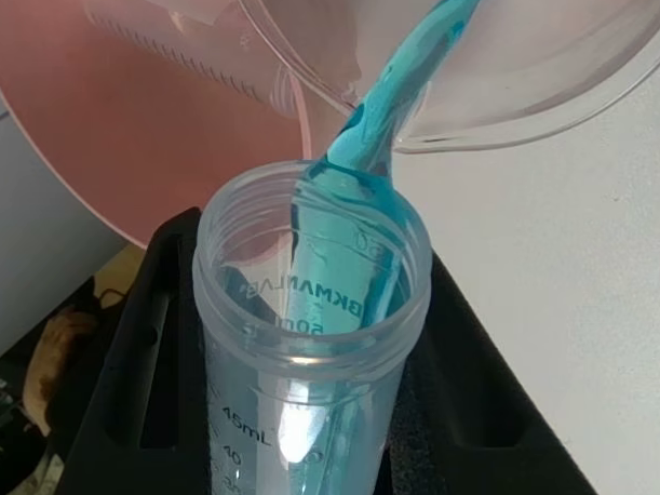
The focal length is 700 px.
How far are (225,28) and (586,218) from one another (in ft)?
0.45

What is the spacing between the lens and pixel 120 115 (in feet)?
0.93

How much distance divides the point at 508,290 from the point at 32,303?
1.725 feet

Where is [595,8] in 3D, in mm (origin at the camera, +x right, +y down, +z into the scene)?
(74, -68, 210)

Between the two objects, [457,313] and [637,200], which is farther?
[637,200]

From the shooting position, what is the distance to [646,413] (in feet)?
0.97

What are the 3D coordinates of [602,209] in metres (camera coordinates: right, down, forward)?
(0.090, -0.013, 0.248)

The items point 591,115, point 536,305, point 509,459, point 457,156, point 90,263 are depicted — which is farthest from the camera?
point 90,263

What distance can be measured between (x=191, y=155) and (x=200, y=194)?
0.02m

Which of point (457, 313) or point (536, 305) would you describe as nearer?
point (457, 313)

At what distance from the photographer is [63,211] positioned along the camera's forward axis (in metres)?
0.58

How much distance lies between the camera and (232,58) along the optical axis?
21.7 centimetres

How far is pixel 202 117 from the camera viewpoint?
0.29m

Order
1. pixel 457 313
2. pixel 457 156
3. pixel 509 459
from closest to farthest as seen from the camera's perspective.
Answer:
pixel 509 459 < pixel 457 313 < pixel 457 156

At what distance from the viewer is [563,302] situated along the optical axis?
11.13 inches

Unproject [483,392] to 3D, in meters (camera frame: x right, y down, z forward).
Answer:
(0.019, 0.018, 0.091)

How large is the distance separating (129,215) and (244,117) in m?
0.06

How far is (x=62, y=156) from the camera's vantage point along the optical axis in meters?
0.27

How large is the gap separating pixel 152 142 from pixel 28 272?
38.3 centimetres

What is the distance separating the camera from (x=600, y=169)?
0.24m

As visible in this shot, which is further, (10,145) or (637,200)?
(10,145)

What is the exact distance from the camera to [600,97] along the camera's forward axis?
0.739ft

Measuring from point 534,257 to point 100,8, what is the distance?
0.19 metres
